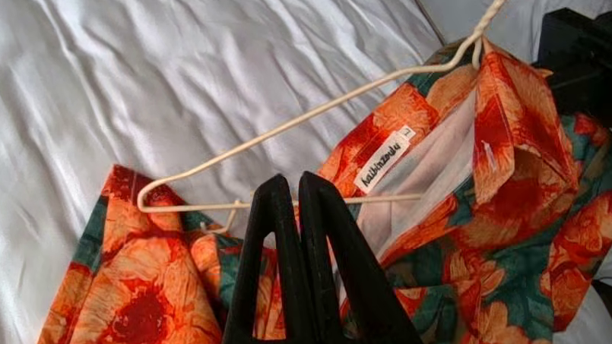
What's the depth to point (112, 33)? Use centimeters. 40.1
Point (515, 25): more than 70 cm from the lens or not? yes
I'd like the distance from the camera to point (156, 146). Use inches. 14.6
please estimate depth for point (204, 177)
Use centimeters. 38.1
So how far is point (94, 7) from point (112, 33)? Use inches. 1.1
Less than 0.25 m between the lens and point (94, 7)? no
